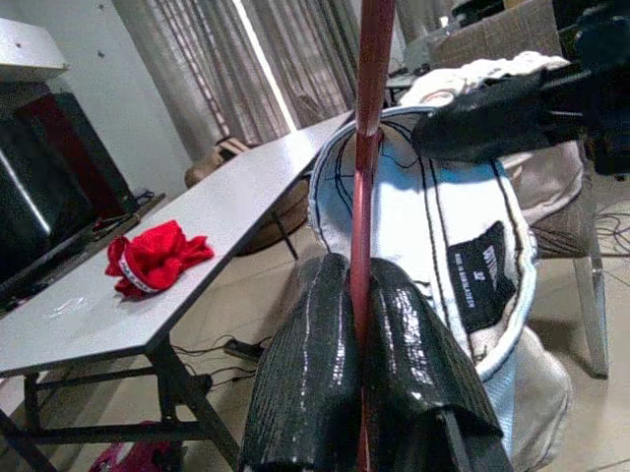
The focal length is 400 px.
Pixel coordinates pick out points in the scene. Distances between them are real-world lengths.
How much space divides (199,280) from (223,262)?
0.212ft

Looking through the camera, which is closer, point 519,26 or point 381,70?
point 381,70

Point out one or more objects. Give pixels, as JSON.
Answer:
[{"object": "red hanger", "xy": [370, 118]}]

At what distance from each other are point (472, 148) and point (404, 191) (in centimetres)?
3.3

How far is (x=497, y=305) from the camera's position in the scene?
5.36 inches

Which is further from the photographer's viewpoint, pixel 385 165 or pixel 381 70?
pixel 385 165

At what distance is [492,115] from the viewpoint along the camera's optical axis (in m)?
0.15

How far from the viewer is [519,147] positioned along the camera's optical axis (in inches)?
6.07

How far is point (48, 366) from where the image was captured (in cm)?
61.2

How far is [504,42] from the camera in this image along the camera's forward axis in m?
1.03

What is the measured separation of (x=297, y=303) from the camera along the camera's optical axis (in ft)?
0.25

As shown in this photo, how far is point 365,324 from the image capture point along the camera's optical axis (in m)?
0.08

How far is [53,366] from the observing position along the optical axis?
609 millimetres

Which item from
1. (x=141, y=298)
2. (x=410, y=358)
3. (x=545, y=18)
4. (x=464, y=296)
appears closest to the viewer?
(x=410, y=358)

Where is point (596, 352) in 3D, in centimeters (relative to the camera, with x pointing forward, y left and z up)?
(88.3, -62.1, -25.7)

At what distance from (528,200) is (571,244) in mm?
123

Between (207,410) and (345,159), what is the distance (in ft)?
1.86

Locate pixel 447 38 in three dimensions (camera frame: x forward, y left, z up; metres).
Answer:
(1.122, -0.371, 0.555)
